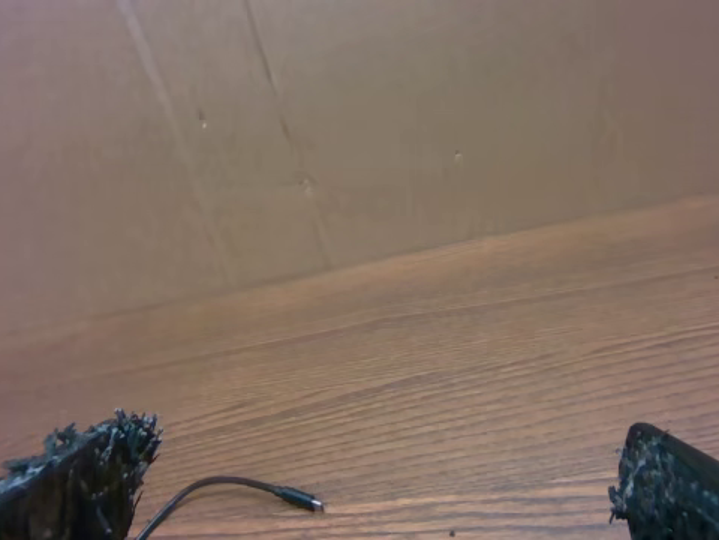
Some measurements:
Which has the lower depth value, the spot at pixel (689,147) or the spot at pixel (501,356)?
the spot at pixel (501,356)
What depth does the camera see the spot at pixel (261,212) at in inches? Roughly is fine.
25 inches
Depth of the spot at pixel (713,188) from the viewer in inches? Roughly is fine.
22 inches
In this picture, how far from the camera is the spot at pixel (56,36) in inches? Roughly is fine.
23 inches
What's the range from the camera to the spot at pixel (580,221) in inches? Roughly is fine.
23 inches
